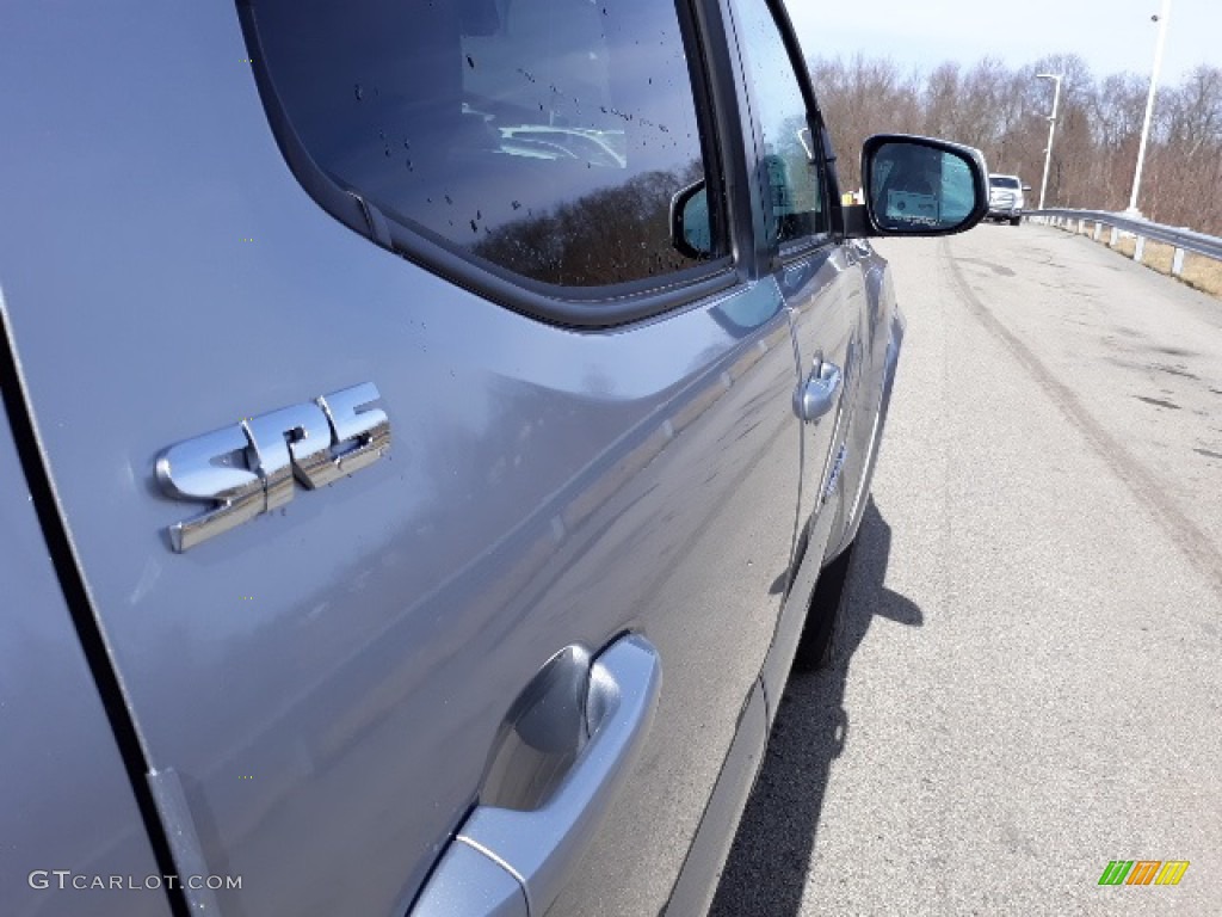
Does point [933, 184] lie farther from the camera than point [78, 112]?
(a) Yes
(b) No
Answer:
a
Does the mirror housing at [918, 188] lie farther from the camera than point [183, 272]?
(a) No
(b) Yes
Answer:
b
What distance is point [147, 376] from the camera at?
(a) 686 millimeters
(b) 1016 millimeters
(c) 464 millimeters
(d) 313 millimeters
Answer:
b
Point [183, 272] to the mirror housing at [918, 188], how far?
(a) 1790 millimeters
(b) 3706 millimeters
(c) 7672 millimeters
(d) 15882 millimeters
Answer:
a
